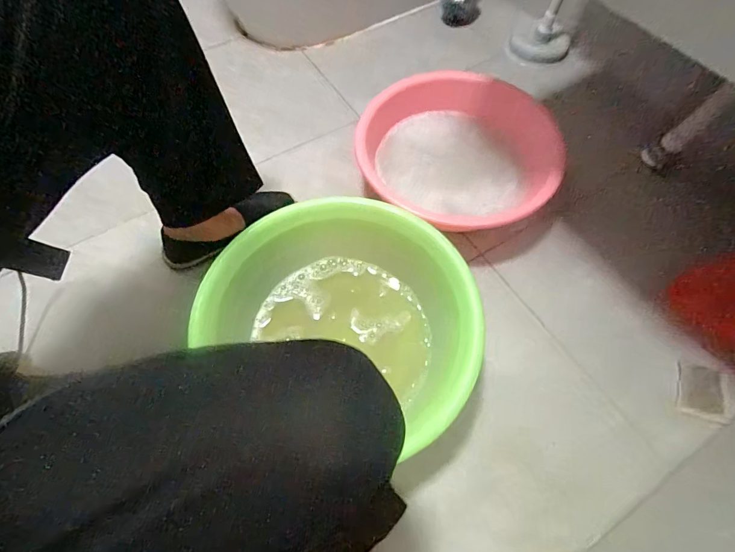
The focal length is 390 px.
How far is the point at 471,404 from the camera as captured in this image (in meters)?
0.574

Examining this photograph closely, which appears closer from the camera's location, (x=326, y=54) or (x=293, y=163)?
(x=293, y=163)

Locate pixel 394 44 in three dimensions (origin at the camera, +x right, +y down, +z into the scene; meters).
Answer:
(0.071, -0.602, 1.014)

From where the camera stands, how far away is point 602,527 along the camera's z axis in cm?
50.6

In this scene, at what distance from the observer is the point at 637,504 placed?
514mm

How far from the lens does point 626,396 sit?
584 mm

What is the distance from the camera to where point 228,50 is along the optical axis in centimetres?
93.5

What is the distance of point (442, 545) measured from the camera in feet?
1.604

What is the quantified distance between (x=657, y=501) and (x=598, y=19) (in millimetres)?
969

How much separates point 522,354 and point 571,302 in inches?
4.87

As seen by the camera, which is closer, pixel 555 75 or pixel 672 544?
pixel 672 544

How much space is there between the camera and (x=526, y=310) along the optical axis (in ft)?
2.076

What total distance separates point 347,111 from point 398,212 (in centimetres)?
40.4

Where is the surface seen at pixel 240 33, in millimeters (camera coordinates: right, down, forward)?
(-315, -601, 965)

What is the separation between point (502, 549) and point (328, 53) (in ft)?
3.514

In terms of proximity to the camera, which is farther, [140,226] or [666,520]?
[140,226]

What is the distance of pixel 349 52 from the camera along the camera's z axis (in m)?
0.985

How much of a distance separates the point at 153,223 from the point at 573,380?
768 mm

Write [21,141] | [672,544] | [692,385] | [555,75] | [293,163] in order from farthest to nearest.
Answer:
1. [555,75]
2. [293,163]
3. [692,385]
4. [672,544]
5. [21,141]

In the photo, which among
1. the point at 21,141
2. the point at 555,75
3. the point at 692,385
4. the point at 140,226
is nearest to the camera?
the point at 21,141

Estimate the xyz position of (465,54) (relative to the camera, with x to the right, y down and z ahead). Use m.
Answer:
(0.251, -0.567, 0.997)

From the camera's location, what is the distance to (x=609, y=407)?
0.578m

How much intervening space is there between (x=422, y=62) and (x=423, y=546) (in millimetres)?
1032
